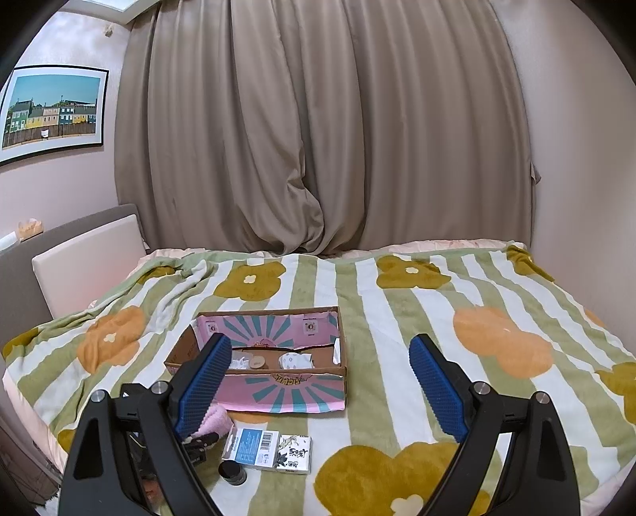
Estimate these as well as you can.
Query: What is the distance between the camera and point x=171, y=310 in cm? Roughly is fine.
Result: 68cm
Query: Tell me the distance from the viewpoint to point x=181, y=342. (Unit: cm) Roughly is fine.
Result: 41cm
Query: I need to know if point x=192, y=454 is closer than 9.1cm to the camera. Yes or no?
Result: no
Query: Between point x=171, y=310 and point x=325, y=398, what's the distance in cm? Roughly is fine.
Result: 58cm
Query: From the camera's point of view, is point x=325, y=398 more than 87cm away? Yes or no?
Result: no
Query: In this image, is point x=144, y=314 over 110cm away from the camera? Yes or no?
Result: no
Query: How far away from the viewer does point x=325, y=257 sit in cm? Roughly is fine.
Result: 107cm
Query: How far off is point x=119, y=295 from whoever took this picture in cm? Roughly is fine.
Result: 65cm
